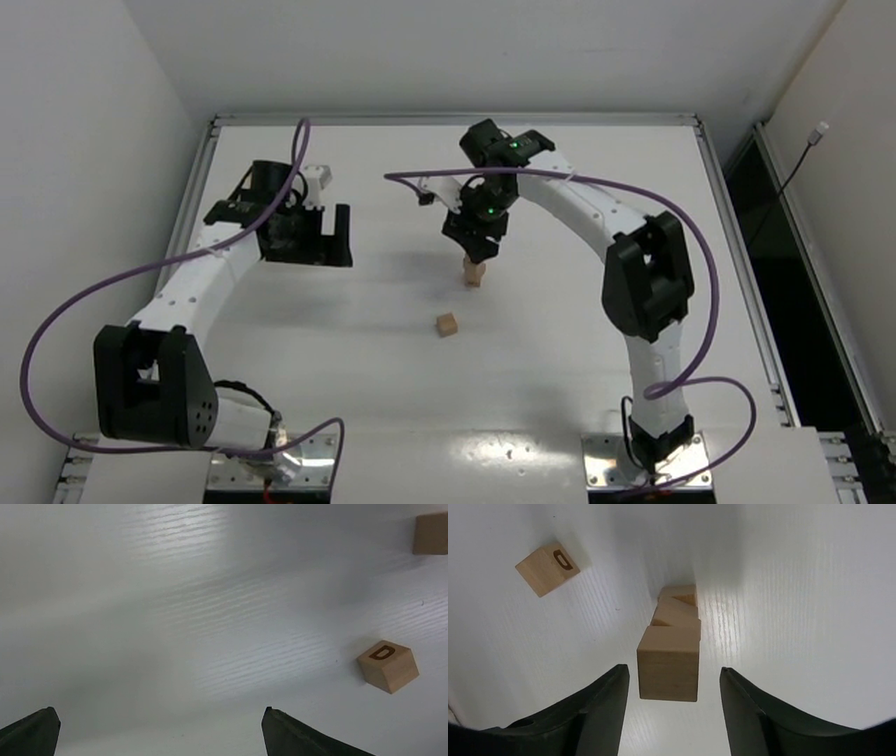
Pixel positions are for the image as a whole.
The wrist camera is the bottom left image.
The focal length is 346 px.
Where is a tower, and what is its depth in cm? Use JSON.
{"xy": [433, 533], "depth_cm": 26.1}
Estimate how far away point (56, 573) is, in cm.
22.9
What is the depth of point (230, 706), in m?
0.29
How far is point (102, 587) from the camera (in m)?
0.24
